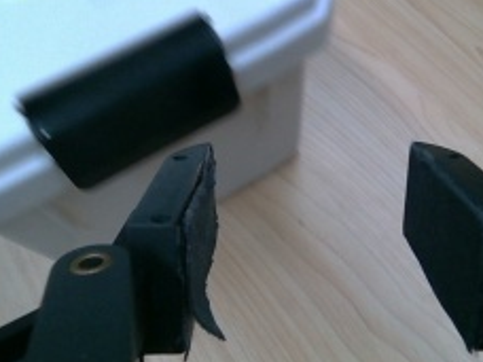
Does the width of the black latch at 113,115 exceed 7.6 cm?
No.
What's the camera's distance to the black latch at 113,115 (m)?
~0.155 m.
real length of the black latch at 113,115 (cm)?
~6.6 cm.
